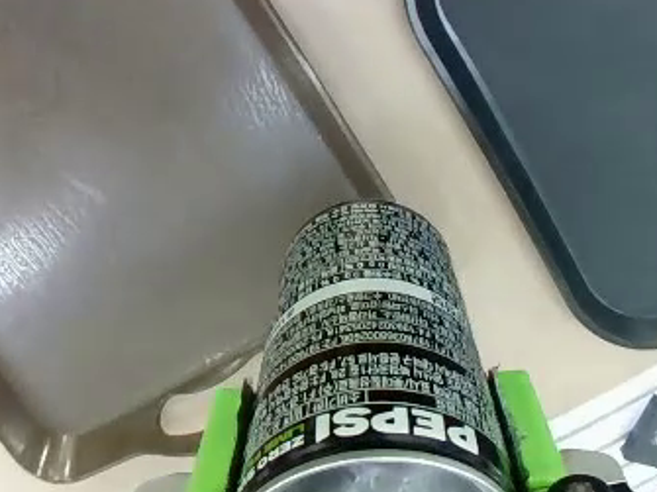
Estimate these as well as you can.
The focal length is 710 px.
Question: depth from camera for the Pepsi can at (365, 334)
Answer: 133 millimeters or so.

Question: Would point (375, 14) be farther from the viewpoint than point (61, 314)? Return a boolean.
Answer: False

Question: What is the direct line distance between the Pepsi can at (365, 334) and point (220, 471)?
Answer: Straight line: 37 millimeters.

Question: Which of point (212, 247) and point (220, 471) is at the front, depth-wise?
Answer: Should be point (220, 471).

